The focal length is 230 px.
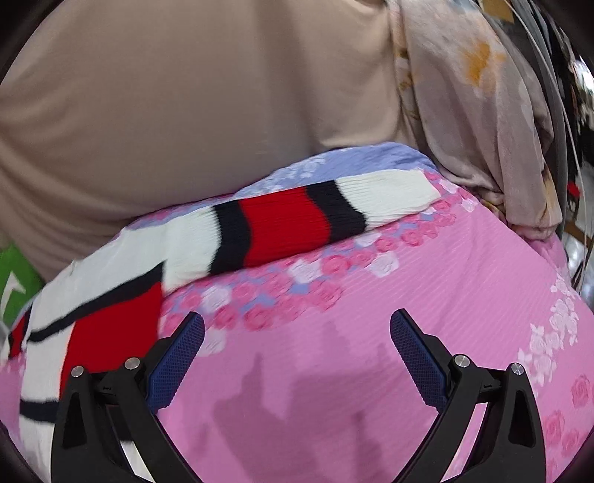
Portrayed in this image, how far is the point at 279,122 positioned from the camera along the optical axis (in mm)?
403

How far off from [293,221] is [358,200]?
102mm

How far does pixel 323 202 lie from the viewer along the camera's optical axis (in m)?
0.336

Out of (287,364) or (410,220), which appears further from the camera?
(410,220)

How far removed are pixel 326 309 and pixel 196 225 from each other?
24.3cm

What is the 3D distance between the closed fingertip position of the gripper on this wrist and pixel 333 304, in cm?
9.3

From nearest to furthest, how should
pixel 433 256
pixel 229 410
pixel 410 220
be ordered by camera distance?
pixel 229 410 → pixel 433 256 → pixel 410 220

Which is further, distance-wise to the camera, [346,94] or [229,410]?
[346,94]

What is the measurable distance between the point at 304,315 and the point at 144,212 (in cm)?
41.8

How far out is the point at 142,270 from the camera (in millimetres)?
287

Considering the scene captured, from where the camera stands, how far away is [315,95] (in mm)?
386

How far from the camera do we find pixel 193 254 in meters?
0.284

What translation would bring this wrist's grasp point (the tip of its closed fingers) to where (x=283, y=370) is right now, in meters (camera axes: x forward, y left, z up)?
(0.044, 0.015, -0.063)

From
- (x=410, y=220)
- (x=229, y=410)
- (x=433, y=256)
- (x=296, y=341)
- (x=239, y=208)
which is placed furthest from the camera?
(x=239, y=208)

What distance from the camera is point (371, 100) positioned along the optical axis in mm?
415

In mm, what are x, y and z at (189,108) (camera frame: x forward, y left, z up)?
(319, 198, 256)

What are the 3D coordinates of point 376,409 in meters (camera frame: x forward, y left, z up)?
(0.133, -0.056, -0.118)

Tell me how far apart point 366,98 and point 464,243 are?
0.374 metres

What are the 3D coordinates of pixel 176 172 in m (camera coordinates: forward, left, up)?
(0.380, 0.239, 0.152)

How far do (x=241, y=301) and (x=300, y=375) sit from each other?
104mm

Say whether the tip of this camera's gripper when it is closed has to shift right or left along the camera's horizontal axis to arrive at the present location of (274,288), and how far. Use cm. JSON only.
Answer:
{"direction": "left", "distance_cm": 2.9}

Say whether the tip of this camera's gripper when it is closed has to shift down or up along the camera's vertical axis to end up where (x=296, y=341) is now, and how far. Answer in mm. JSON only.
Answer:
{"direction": "down", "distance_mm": 44}

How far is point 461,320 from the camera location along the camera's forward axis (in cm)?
17.0

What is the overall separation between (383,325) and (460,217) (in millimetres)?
210

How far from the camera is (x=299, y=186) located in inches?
14.76

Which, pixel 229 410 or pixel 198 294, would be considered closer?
pixel 229 410

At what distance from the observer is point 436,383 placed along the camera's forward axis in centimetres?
6.1
